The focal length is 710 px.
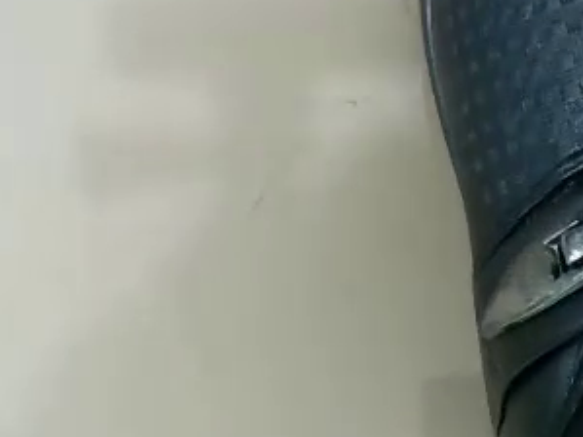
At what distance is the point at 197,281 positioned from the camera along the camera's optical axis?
178 mm

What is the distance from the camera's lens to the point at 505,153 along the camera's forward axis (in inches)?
4.70

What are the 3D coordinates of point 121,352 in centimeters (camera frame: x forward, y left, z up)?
(18.4, 4.6, -3.5)

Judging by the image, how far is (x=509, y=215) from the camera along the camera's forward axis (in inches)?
4.58

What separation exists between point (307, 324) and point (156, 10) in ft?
0.283

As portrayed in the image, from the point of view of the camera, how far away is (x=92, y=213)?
0.176m

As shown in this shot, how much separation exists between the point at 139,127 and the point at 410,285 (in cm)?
7.8

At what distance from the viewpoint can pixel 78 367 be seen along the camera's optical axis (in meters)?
0.186

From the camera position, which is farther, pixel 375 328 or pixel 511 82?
pixel 375 328

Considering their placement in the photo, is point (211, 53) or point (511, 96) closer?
point (511, 96)

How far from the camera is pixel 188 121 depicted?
0.168 m

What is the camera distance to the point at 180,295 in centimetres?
17.9

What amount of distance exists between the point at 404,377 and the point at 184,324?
59mm

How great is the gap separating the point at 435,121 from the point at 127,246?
0.270 feet

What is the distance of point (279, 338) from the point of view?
18.0cm

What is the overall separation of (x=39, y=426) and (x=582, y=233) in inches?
6.32

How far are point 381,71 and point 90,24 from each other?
71mm

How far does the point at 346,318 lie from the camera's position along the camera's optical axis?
0.582 feet

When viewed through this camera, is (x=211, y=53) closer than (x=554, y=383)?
No

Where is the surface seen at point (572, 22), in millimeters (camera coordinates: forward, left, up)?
(111, -47, 35)

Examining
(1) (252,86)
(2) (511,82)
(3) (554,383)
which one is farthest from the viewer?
(1) (252,86)

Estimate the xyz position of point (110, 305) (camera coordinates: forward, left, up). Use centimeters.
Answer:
(18.1, 4.8, -2.2)

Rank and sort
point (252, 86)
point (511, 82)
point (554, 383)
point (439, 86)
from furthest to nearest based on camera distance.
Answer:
point (252, 86) > point (439, 86) > point (511, 82) > point (554, 383)
